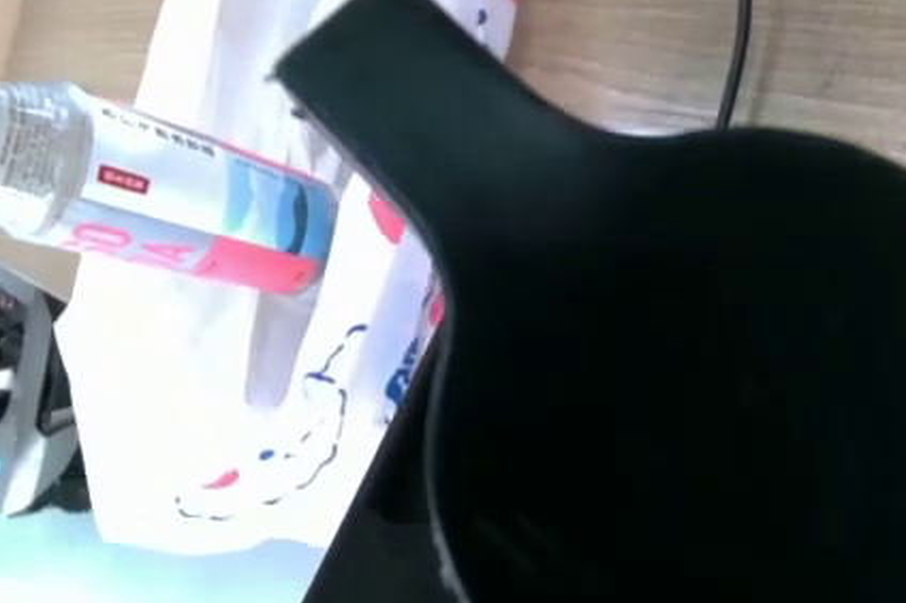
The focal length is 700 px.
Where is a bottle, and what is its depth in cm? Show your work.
Pixel: (88, 176)
Opposite edges: (75, 251), (107, 103)
Span in the image = sqrt((107 - 75)^2 + (251 - 103)^2) = 151 px
Real span: about 5.2 cm
Depth = focal length * real span / span in the image = 700 * 5.2 / 151 = 24.1 cm
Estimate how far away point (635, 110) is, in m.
0.29
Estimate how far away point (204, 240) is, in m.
0.26
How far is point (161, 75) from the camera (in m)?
0.36
